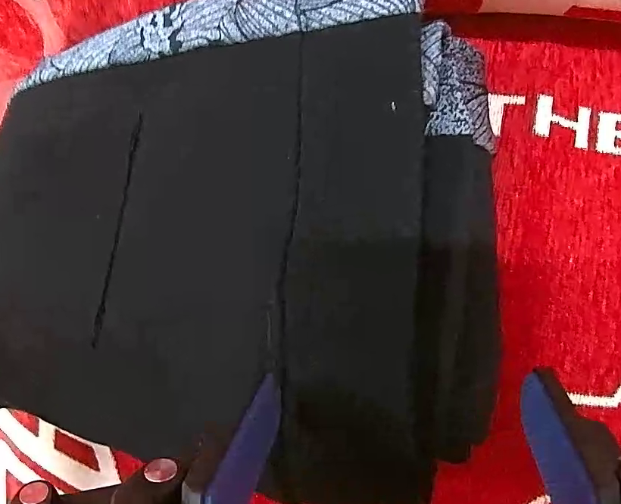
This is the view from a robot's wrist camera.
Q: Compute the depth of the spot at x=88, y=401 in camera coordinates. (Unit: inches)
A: Roughly 6.2in from the viewpoint.
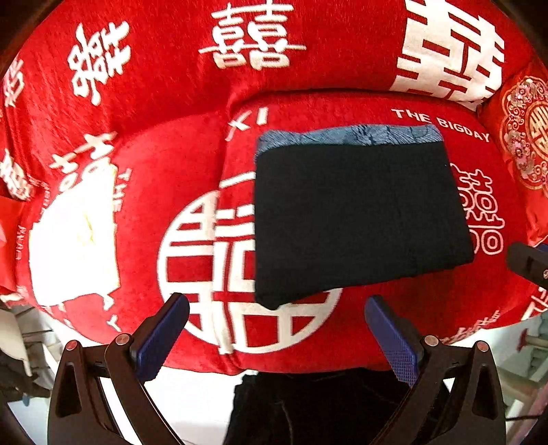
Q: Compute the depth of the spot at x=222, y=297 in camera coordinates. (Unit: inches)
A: Roughly 11.2in from the viewpoint.
